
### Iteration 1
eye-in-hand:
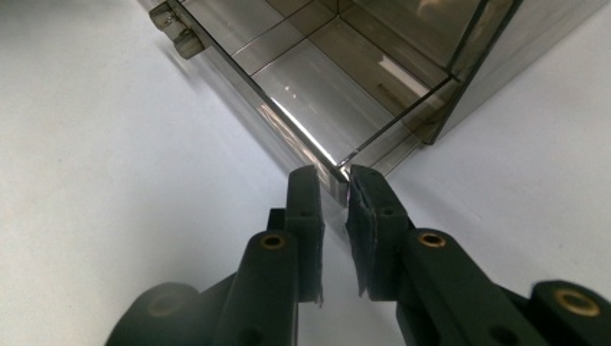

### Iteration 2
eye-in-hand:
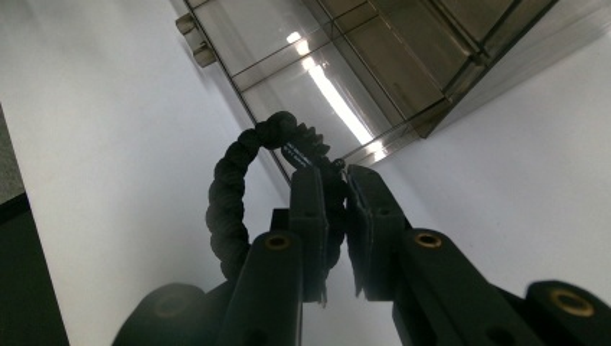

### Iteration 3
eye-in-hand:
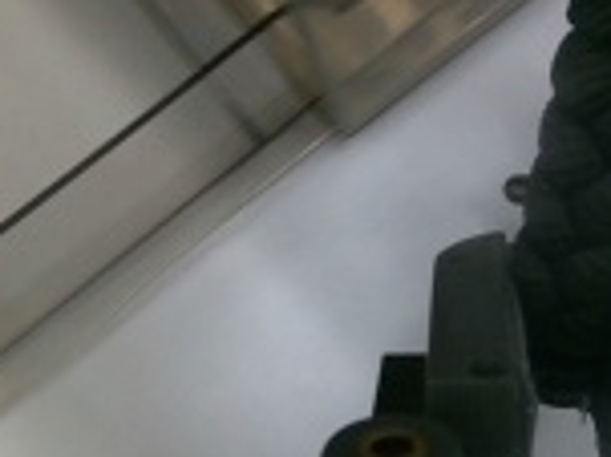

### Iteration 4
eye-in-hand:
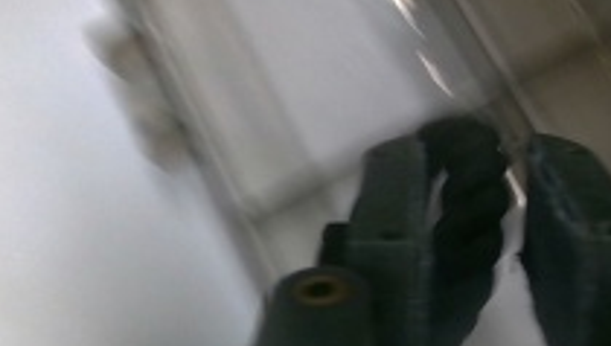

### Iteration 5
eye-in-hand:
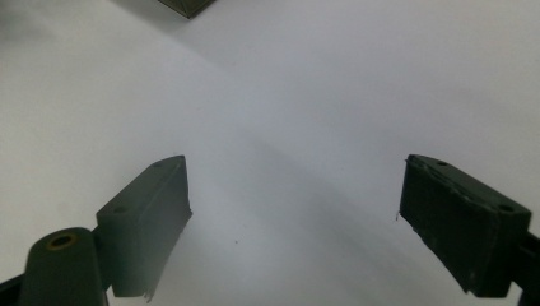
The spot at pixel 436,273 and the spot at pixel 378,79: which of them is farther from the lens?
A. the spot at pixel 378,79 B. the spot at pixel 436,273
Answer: A. the spot at pixel 378,79
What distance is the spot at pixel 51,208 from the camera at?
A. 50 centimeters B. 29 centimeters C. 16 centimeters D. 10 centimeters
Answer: C. 16 centimeters
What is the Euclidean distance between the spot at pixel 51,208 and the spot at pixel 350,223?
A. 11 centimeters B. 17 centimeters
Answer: B. 17 centimeters
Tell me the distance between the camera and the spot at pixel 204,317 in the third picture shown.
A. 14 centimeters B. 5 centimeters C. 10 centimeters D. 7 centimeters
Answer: A. 14 centimeters
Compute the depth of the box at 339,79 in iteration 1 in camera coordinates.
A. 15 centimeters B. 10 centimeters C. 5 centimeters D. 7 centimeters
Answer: A. 15 centimeters
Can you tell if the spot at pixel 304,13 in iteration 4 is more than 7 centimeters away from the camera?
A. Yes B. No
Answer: A. Yes
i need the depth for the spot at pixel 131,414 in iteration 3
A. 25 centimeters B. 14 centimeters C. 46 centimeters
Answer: B. 14 centimeters
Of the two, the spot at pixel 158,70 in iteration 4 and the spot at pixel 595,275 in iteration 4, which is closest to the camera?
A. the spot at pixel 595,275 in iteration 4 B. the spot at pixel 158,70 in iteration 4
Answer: A. the spot at pixel 595,275 in iteration 4
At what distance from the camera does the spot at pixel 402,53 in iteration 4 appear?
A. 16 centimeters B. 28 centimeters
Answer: A. 16 centimeters
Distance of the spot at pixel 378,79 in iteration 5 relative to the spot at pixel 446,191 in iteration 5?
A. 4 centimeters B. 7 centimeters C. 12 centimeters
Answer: C. 12 centimeters
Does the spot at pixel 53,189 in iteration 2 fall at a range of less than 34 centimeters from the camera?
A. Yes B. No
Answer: A. Yes
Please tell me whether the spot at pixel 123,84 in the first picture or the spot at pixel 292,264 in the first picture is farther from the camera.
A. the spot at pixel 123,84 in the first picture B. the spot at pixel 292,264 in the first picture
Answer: A. the spot at pixel 123,84 in the first picture
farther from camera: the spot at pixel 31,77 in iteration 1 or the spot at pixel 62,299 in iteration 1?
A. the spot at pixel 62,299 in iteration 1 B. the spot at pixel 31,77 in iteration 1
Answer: B. the spot at pixel 31,77 in iteration 1
